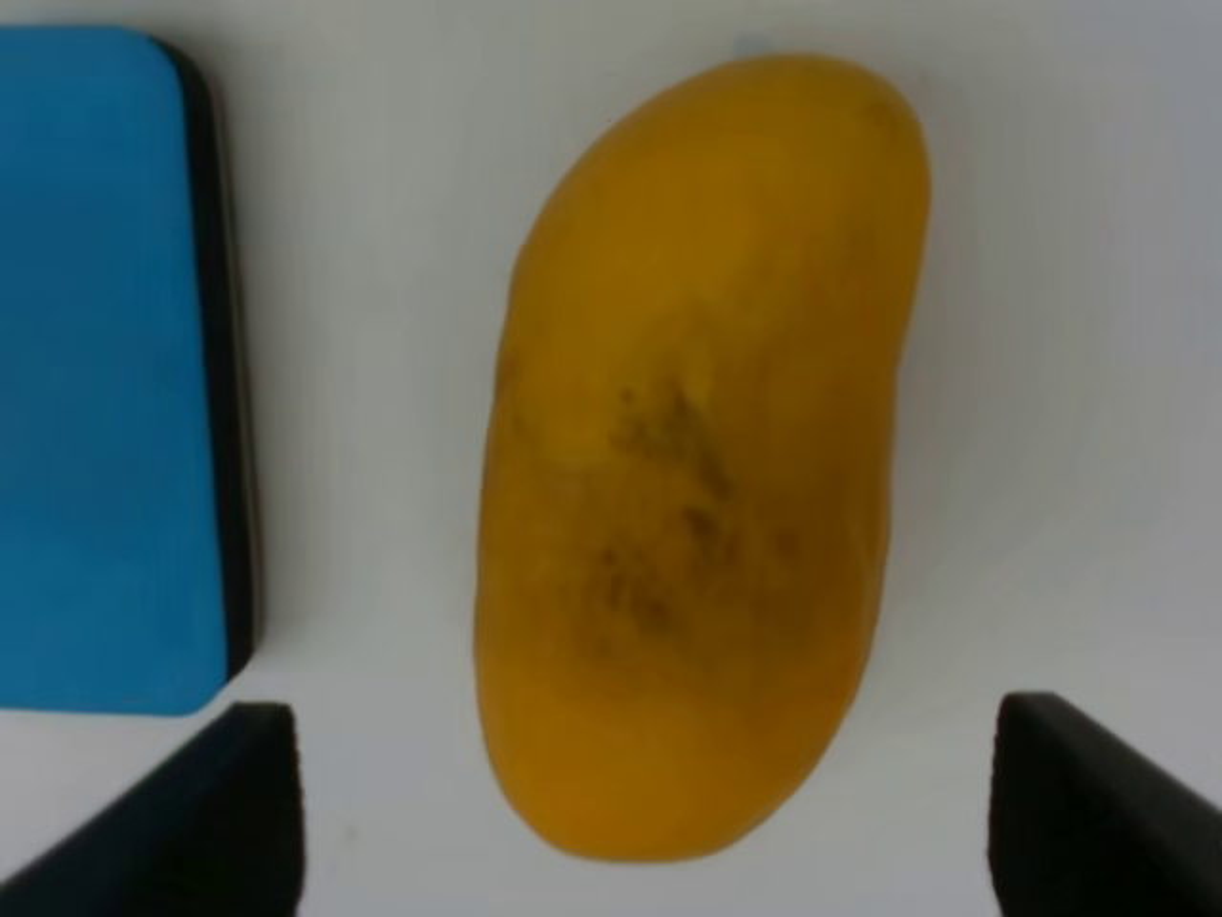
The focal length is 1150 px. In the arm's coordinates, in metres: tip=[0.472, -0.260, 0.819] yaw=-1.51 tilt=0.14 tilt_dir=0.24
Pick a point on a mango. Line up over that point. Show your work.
Mango: pixel (684, 514)
Where the gripper would land: (651, 632)
Error right in the picture ~ 0.004 m
Error up in the picture ~ 0.016 m
Picture right, in the arm's axes = (cos(yaw), sin(yaw)) = (cos(-1.51), sin(-1.51)) = (0.061, -0.998)
Picture up, in the arm's axes = (-sin(yaw), cos(yaw)) = (0.998, 0.061)
Move = error right * picture right + error up * picture up = 0.004 * (0.061, -0.998) + 0.016 * (0.998, 0.061) = (0.016, -0.003) m
Target = tip + move = (0.472, -0.260) + (0.016, -0.003) = (0.488, -0.263) m
Distance to move = sqrt(0.016**2 + (-0.003)**2) = 0.016 m
Lined up already (within 0.02 m)? 0.016 < 0.02, so yes
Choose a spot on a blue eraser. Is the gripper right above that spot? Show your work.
Blue eraser: pixel (125, 469)
Where the gripper would land: (651, 632)
Error right in the picture ~ -0.085 m
Error up in the picture ~ 0.012 m
Picture right, in the arm's axes = (cos(yaw), sin(yaw)) = (cos(-1.51), sin(-1.51)) = (0.061, -0.998)
Picture up, in the arm's axes = (-sin(yaw), cos(yaw)) = (0.998, 0.061)
Move = error right * picture right + error up * picture up = -0.085 * (0.061, -0.998) + 0.012 * (0.998, 0.061) = (0.007, 0.086) m
Target = tip + move = (0.472, -0.260) + (0.007, 0.086) = (0.479, -0.174) m
Distance to move = sqrt(0.007**2 + 0.086**2) = 0.086 m
Lined up (within 0.02 m)? 0.086 >= 0.02, so no
